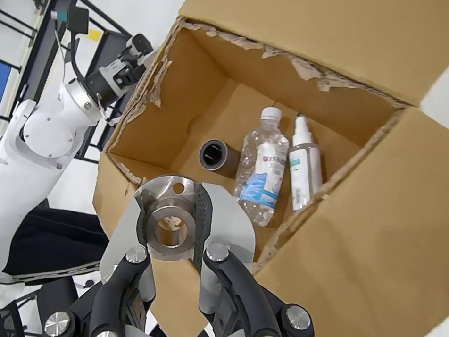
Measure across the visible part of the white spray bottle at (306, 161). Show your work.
Actual size ≈ 4.0 cm
Endpoints: (289, 163), (320, 161)
Size in the image = √((320 - 289)² + (163 - 161)²) = 31 px
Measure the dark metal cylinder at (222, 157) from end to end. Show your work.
Actual size ≈ 6.6 cm
Endpoints: (199, 149), (238, 164)
Size in the image = √((238 - 199)² + (164 - 149)²) = 42 px
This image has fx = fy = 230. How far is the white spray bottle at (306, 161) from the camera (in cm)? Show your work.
Distance from the camera = focal length × actual size / size in the image = 230 × 4.0 / 31 = 29.7 cm
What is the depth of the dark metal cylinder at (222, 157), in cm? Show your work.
Distance from the camera = focal length × actual size / size in the image = 230 × 6.6 / 42 = 36.1 cm
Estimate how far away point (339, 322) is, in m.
0.18
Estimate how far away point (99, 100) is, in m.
0.38
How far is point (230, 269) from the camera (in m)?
0.08
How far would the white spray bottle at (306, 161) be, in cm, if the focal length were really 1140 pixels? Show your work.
Distance from the camera = focal length × actual size / size in the image = 1140 × 4.0 / 31 = 147.1 cm
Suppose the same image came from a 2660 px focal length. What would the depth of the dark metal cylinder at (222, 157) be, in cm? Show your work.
Distance from the camera = focal length × actual size / size in the image = 2660 × 6.6 / 42 = 418.0 cm
